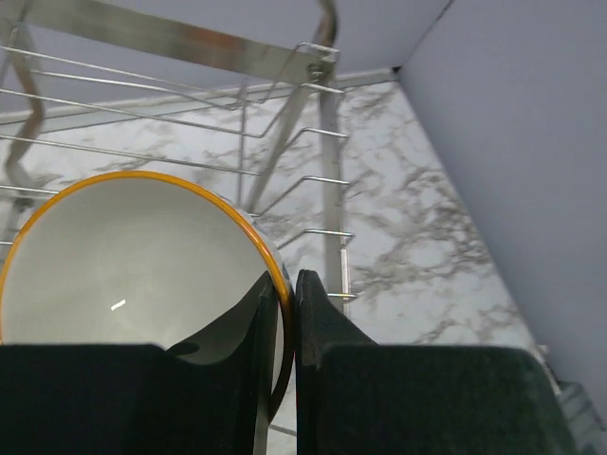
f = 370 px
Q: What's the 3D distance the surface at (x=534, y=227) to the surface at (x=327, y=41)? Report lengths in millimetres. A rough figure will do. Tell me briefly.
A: Around 612 mm.
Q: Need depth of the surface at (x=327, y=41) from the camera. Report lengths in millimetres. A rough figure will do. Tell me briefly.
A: Maybe 241 mm.
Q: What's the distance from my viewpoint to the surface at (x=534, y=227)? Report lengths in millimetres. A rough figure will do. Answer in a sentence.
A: I'd say 683 mm.
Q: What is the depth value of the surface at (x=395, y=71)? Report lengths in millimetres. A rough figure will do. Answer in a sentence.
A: The surface at (x=395, y=71) sits about 851 mm away.
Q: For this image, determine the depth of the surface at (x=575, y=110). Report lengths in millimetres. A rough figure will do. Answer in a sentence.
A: It's 576 mm away.
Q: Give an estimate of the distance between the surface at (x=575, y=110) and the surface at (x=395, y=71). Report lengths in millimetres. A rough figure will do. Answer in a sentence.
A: The distance is about 394 mm.
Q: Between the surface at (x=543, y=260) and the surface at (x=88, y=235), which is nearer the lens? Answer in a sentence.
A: The surface at (x=88, y=235) is closest.
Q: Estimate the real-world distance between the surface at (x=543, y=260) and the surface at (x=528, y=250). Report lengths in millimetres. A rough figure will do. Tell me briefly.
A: Around 31 mm, point to point.
